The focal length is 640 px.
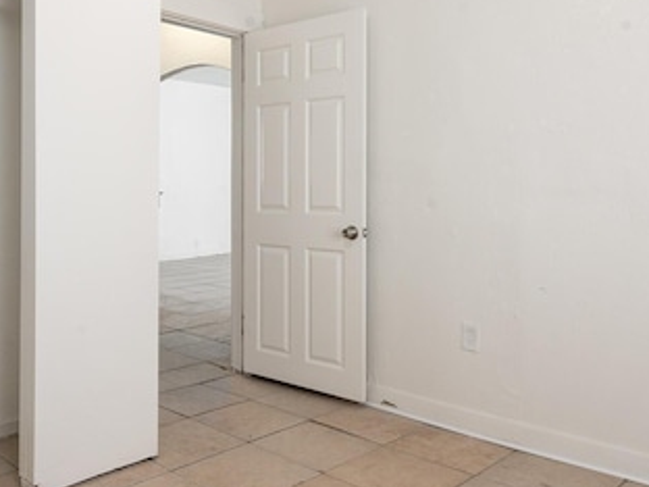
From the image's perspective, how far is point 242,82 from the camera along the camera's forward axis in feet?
12.9

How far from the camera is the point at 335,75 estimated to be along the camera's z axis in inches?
138

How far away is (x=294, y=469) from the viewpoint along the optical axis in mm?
2775

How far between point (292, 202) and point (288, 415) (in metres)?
1.18

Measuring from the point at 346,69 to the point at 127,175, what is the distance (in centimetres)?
146

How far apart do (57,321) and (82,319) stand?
0.11m

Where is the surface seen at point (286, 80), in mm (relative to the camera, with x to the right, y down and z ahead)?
(-236, -973, 3717)

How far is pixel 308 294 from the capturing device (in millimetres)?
3740

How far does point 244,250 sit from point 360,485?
5.78 ft

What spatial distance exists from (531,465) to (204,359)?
7.47 ft

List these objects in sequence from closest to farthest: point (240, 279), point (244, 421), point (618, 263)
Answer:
point (618, 263) < point (244, 421) < point (240, 279)

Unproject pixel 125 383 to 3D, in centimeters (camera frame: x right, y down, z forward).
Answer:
(-84, 58, 267)

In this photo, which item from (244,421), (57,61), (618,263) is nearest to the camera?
(57,61)

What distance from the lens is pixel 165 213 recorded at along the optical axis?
9582 mm

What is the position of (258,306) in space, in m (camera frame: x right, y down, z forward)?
(-0.42, 0.38, 3.98)

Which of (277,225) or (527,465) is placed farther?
(277,225)

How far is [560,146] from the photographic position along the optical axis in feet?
9.56

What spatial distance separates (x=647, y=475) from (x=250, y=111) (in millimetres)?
2684

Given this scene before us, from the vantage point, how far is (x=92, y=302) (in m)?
2.51

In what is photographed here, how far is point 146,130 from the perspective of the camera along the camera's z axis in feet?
8.65

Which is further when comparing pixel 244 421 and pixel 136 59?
pixel 244 421

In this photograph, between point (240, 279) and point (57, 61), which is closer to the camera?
point (57, 61)

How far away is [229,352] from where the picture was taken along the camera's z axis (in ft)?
15.1
